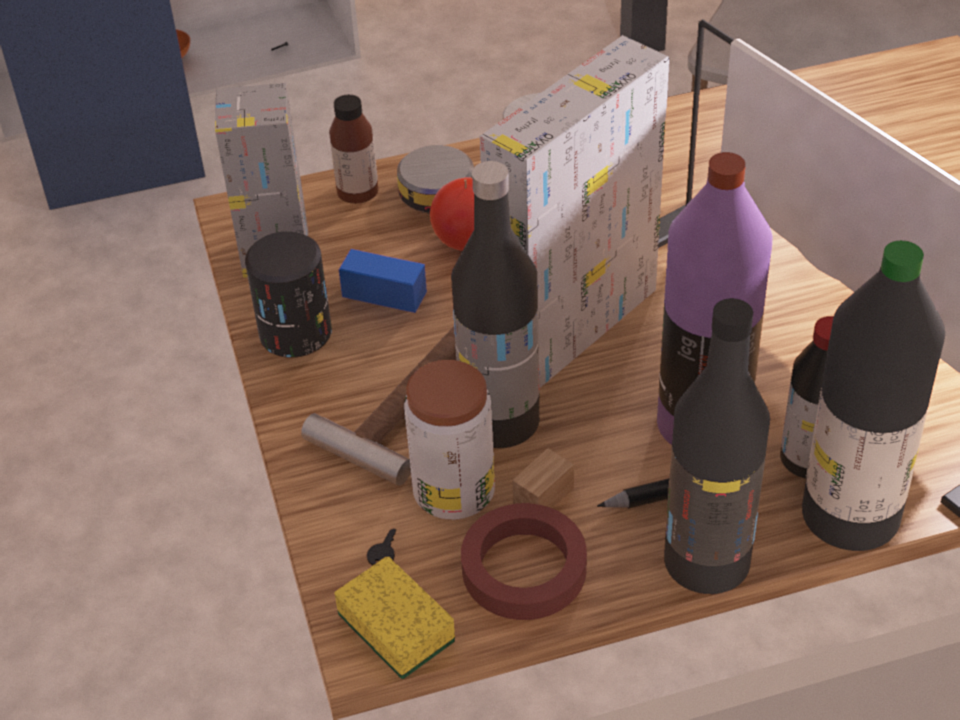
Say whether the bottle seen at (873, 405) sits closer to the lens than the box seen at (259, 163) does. yes
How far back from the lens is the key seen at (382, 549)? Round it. Somewhere near 1.4m.
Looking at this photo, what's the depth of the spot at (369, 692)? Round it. About 1.3m.
